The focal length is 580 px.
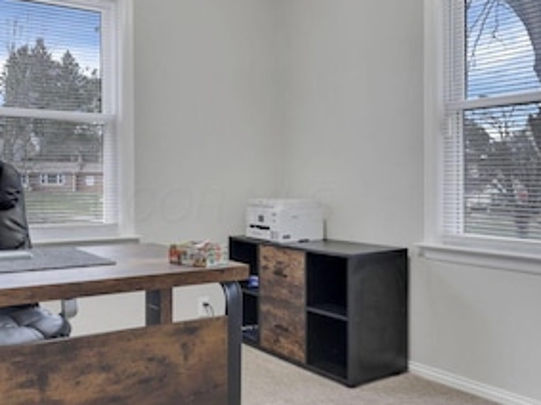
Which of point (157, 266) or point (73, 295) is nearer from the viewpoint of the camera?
point (73, 295)

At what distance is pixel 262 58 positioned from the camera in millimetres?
4154

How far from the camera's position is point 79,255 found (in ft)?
6.48

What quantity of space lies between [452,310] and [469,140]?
893 mm

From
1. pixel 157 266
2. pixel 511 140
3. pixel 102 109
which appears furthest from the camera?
pixel 102 109

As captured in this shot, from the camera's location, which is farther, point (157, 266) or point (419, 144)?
point (419, 144)

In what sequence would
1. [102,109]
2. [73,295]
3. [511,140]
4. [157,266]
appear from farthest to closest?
[102,109]
[511,140]
[157,266]
[73,295]

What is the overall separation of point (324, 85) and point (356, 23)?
44 centimetres

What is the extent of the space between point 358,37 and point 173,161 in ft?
4.56

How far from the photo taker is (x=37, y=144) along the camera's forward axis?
3.24 m

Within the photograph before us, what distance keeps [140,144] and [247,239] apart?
0.93m

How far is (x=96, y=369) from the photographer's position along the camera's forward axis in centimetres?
161

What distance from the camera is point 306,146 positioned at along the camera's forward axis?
13.2 ft

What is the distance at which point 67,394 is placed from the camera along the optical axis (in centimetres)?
157

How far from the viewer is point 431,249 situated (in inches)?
126

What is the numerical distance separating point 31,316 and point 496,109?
239 cm

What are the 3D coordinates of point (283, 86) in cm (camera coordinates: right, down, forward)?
(8, -83, 419)

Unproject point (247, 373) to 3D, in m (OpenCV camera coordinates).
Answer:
(-0.14, 0.96, 3.25)

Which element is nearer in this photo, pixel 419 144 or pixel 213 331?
pixel 213 331

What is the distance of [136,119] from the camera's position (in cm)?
354

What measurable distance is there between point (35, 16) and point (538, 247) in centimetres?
292

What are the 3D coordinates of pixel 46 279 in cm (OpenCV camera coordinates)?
(-62, 21, 153)

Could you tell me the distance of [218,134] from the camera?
12.9ft
